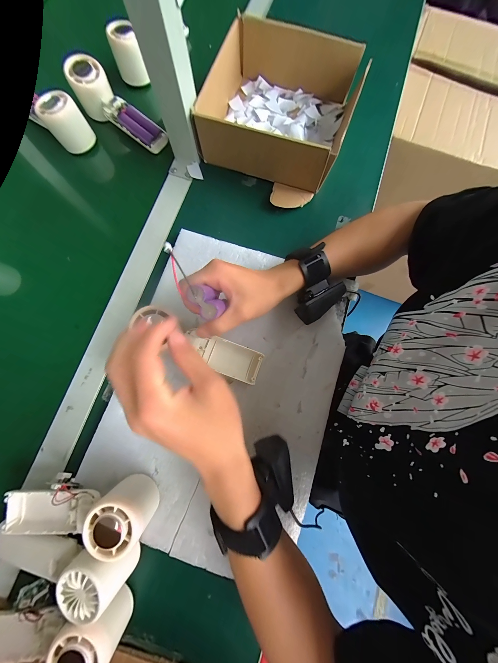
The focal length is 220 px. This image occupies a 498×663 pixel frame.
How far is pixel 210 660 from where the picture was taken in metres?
0.25

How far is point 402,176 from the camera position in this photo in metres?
0.54

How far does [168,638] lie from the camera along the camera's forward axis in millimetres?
257

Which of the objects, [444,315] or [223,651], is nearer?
[444,315]

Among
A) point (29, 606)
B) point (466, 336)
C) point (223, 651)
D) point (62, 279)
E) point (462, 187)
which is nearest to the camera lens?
point (466, 336)

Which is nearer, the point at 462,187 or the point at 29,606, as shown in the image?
the point at 29,606

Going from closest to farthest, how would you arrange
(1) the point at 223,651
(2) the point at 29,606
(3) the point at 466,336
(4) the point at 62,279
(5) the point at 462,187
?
1. (3) the point at 466,336
2. (2) the point at 29,606
3. (1) the point at 223,651
4. (4) the point at 62,279
5. (5) the point at 462,187

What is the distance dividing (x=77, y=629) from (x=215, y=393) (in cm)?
27.6

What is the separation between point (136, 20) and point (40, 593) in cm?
62.1

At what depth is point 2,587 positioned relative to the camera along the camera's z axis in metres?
0.26

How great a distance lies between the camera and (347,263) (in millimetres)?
298

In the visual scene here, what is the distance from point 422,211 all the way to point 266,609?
43.7 centimetres

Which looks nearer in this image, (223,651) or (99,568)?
(99,568)

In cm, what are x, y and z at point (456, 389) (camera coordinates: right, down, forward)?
(19.2, 5.4, 20.5)

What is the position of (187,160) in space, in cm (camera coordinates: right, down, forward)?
(-10.0, -28.1, 36.3)

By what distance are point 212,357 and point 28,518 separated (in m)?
0.28

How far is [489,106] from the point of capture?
20.33 inches

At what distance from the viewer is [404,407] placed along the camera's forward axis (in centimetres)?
24.9

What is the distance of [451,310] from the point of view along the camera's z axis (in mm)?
206

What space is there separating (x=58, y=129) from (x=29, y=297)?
0.28m

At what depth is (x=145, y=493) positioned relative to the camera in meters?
0.26

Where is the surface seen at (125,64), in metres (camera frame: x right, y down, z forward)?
(-0.211, -0.456, 0.377)
